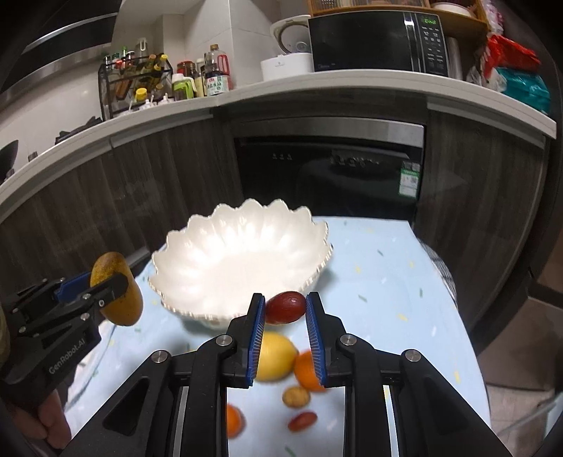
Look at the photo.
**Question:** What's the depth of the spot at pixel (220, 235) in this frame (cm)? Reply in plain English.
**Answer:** 40.9cm from the camera.

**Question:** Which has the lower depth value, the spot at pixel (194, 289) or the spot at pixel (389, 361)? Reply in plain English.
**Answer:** The spot at pixel (389, 361).

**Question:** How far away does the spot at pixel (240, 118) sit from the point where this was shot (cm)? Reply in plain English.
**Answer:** About 60.3cm.

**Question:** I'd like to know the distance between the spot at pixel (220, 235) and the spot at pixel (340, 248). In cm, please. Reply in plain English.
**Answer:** Around 23.0cm, point to point.

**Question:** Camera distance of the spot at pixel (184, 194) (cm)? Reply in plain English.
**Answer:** It's roughly 62.8cm from the lens.

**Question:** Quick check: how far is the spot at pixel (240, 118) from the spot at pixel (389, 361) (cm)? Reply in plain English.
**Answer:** They're about 71.6cm apart.

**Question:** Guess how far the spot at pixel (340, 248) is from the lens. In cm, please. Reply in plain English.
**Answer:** It's about 38.5cm away.

